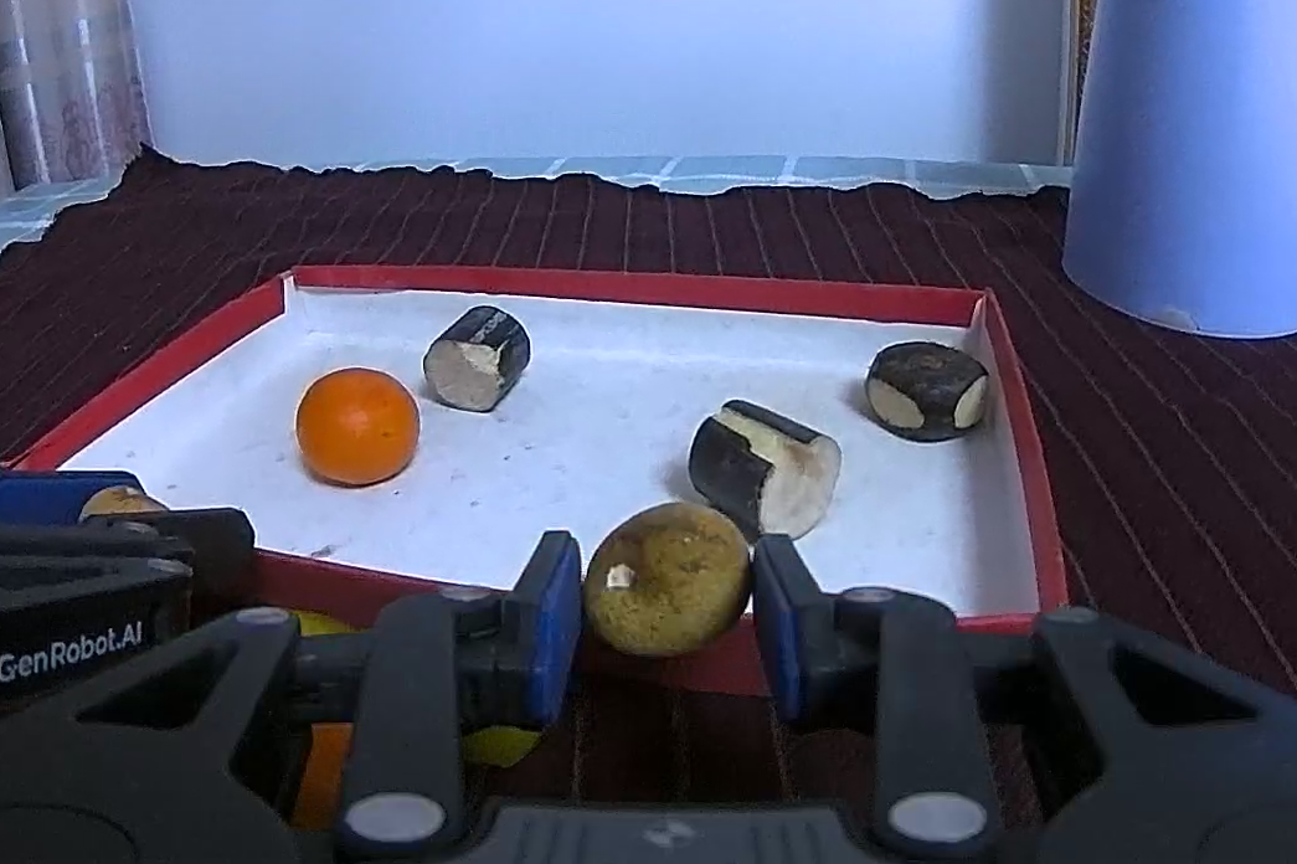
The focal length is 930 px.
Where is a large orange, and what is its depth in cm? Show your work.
Location: (358, 416)
Opposite edges: (357, 368), (357, 486)
Size in the image = 486 - 368 = 118 px
Real size ≈ 4.1 cm
Distance = focal length × real size / size in the image = 930 × 4.1 / 118 = 32.3 cm
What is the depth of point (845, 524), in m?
0.277
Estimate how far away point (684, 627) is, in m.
0.126
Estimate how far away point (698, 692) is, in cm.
21.9
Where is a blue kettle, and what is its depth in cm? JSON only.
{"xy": [1219, 186], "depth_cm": 37.2}
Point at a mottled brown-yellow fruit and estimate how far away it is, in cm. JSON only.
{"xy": [668, 579], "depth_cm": 12.7}
